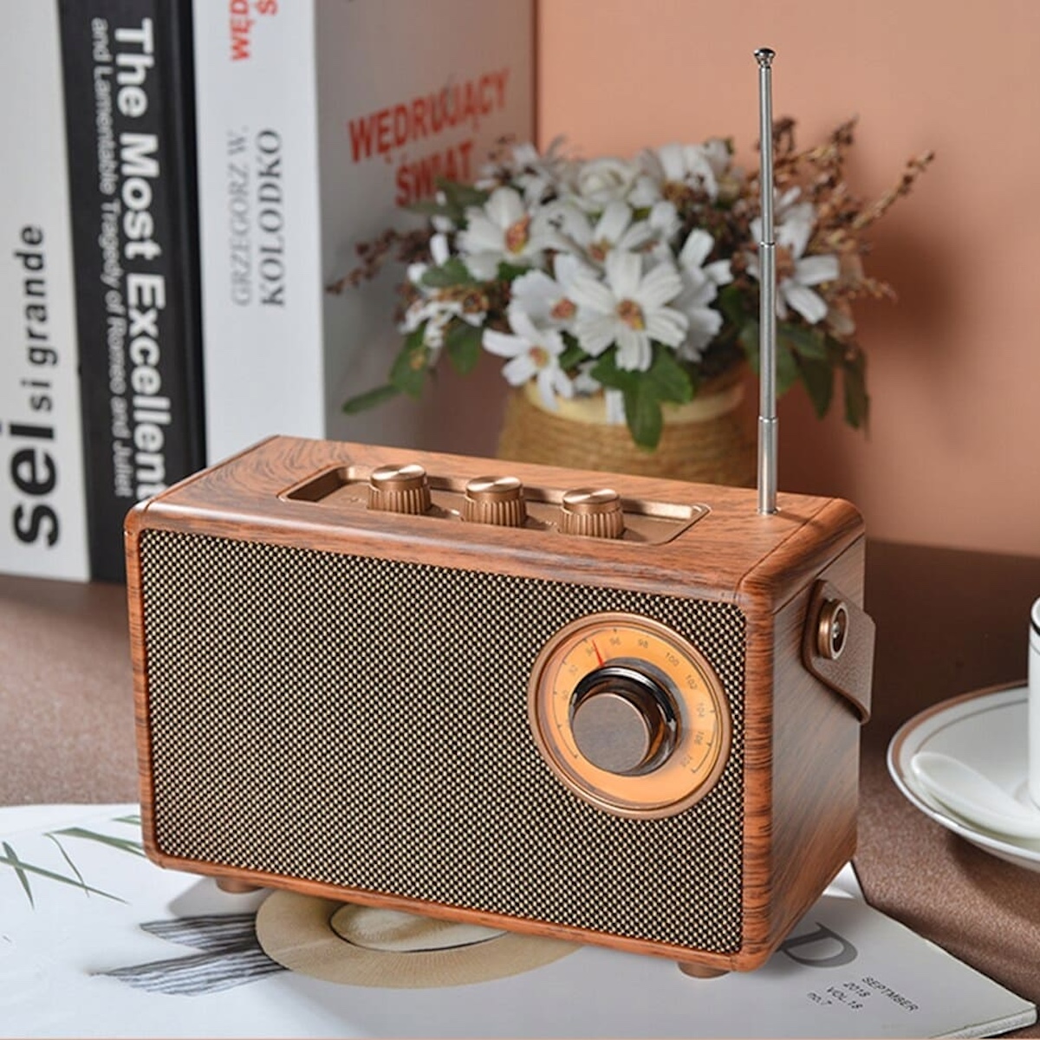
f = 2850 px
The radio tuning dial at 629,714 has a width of 6.2 cm.
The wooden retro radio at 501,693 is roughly 21.1 cm across.
